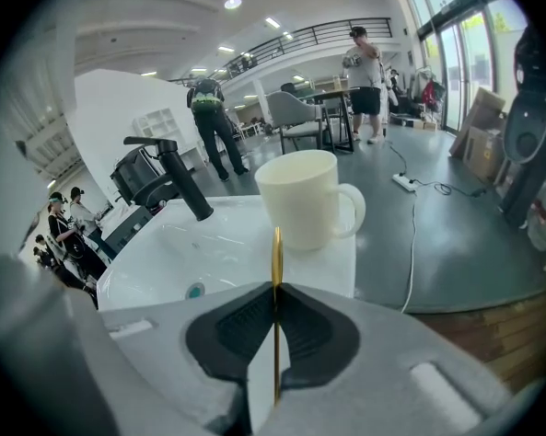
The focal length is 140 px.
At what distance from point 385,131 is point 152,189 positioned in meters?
3.215

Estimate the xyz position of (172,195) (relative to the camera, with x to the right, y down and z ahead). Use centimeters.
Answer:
(-169.9, -36.9, 203.9)

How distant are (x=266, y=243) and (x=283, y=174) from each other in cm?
9.9

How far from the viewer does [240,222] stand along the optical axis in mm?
247

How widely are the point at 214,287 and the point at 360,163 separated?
5.340 ft

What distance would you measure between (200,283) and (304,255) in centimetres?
26.7

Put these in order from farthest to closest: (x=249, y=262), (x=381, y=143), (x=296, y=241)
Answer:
(x=381, y=143)
(x=249, y=262)
(x=296, y=241)

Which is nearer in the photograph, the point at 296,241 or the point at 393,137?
the point at 296,241

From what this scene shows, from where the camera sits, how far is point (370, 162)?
122.0cm

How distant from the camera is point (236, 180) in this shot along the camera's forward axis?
183.8cm

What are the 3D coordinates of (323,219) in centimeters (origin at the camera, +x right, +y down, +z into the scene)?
(4.7, 0.1, 12.4)

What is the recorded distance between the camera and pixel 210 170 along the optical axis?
9.577 feet

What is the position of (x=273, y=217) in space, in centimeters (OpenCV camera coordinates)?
(0.0, 0.0, 14.2)

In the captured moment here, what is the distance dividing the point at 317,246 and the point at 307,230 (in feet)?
0.105

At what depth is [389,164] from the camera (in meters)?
1.100

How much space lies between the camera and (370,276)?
51.1 centimetres

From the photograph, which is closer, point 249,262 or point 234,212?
point 249,262

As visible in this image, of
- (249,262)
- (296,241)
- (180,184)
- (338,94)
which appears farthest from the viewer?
(338,94)

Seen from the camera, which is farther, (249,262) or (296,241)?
(249,262)

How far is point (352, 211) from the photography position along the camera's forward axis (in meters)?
0.177

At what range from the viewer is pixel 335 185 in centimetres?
11.1

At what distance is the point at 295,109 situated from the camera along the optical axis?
0.884 m

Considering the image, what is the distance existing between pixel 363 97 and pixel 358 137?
703mm
